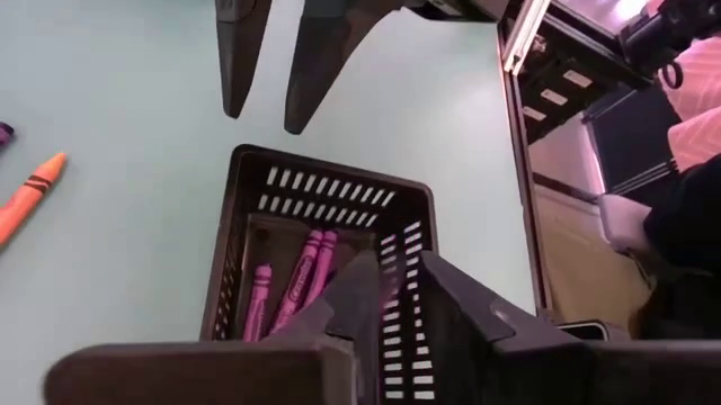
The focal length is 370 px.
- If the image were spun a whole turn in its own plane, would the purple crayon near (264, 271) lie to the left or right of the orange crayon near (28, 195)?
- right
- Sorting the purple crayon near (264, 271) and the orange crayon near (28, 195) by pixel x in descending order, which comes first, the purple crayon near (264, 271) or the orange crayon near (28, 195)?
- the purple crayon
